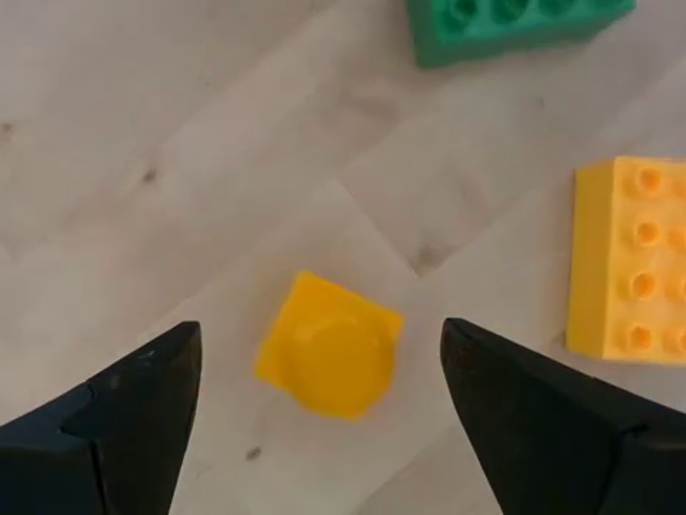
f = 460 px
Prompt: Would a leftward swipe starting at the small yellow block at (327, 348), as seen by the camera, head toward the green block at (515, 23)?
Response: no

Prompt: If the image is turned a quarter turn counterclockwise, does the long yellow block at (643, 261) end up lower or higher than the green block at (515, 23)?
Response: higher

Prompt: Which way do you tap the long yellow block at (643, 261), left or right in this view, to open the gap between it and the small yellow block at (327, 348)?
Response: right

